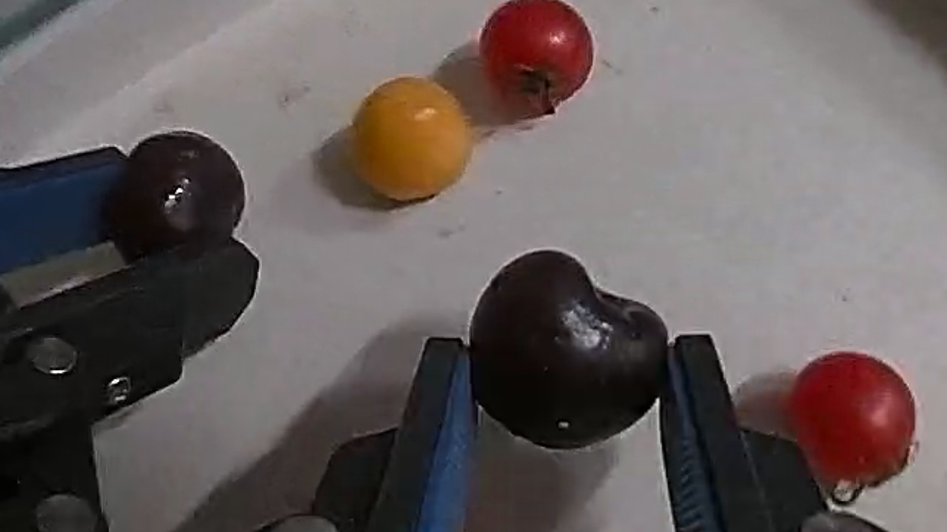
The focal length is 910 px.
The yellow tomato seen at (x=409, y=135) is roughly 2.2 centimetres across.
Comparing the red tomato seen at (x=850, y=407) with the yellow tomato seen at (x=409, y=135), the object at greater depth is the yellow tomato.
